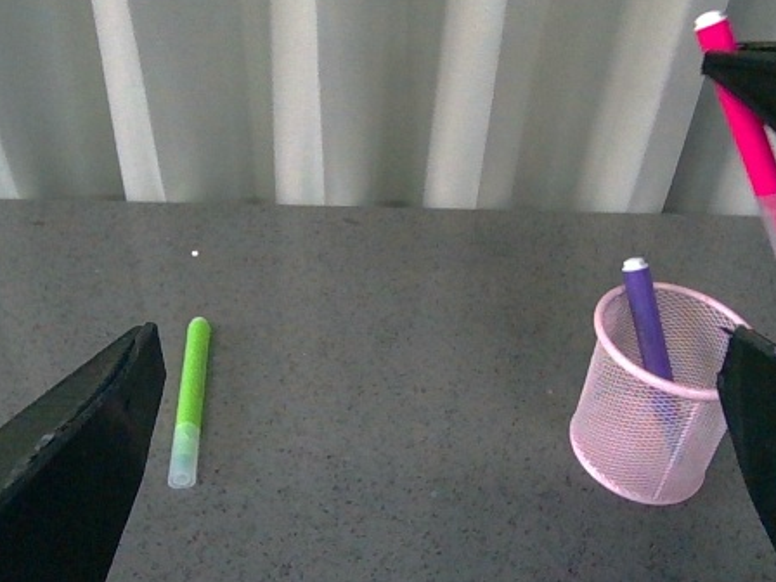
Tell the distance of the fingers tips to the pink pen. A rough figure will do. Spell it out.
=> twenty-seven centimetres
